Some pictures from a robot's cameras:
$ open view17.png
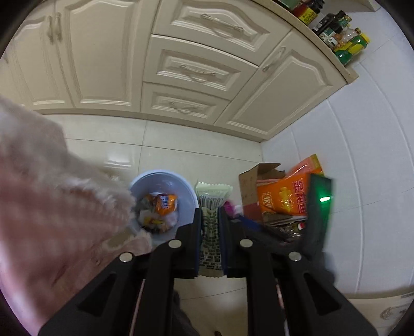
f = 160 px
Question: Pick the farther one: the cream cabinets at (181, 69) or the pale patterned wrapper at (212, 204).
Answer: the cream cabinets

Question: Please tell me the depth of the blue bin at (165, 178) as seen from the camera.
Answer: 57.1 cm

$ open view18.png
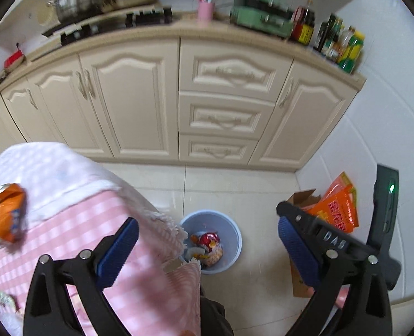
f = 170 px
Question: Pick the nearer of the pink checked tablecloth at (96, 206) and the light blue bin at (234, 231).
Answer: the pink checked tablecloth

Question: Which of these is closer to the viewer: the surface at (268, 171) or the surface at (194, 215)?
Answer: the surface at (194, 215)

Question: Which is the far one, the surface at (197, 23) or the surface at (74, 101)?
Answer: the surface at (74, 101)

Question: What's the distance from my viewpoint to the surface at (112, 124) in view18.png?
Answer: 72.9 cm

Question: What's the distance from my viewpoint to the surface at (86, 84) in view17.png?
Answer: 47.5 cm

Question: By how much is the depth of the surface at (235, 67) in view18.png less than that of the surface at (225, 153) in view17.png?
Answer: 44.9 cm

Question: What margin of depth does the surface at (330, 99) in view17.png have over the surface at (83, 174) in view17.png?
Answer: 40.1 cm

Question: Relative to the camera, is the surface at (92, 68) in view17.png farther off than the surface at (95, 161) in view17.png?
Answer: no

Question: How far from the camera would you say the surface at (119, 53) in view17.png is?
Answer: 38.8 cm

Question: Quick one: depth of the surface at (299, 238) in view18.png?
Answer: 8.0 cm

